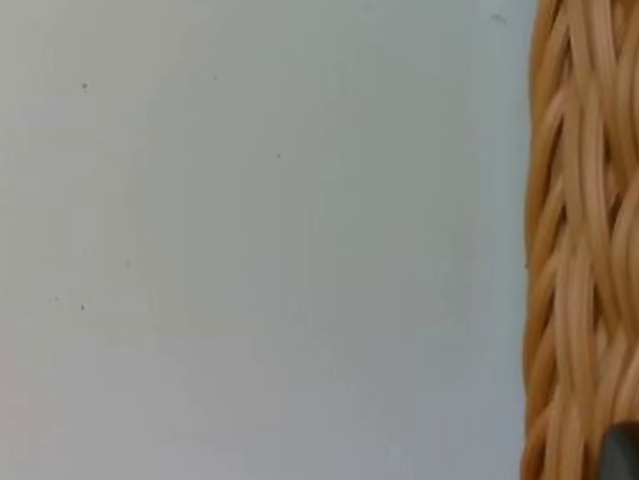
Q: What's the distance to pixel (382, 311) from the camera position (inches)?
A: 13.0 inches
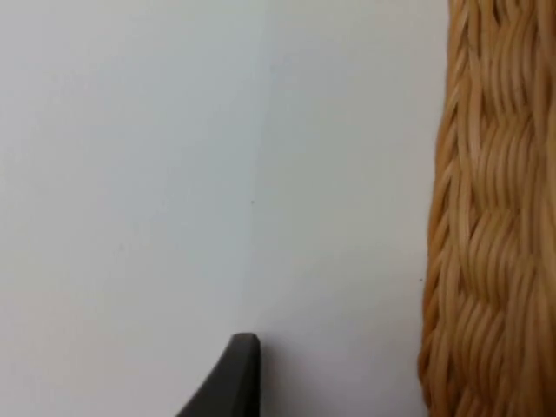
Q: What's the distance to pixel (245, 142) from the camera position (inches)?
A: 5.2 inches
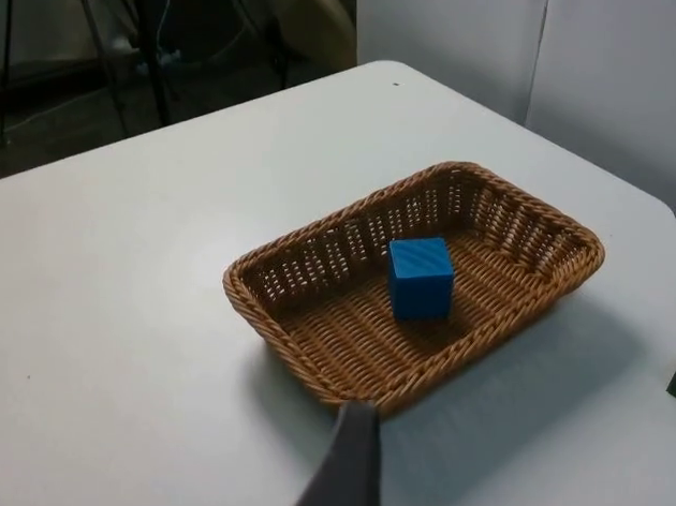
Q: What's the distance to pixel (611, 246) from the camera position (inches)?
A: 26.7 inches
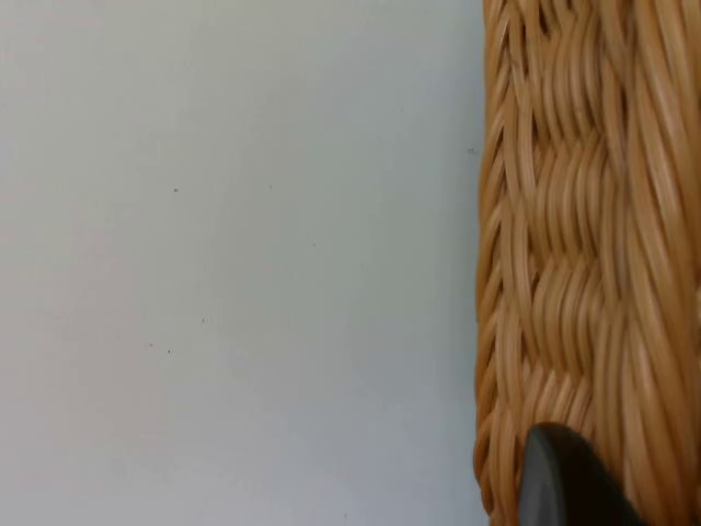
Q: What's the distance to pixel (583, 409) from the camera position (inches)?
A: 4.9 inches
